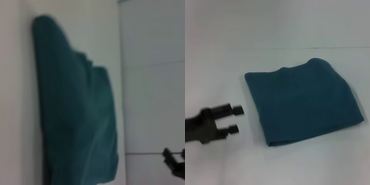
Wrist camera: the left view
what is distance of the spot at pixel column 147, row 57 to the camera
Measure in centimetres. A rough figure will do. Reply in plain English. It's about 101 cm away.
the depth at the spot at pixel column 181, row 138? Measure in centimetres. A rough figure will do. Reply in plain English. Looks like 84 cm.
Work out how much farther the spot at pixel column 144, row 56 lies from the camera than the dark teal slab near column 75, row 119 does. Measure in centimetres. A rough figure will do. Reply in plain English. The spot at pixel column 144, row 56 is farther by 74 cm.
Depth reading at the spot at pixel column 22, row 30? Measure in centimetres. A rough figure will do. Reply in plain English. 27 cm, roughly.
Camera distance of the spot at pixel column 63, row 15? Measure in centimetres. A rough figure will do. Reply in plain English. Somewhere near 41 cm.
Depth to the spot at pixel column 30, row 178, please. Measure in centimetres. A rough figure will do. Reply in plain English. The camera is 25 cm from the spot at pixel column 30, row 178.
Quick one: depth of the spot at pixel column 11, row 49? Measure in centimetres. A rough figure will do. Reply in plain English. It's about 24 cm away.
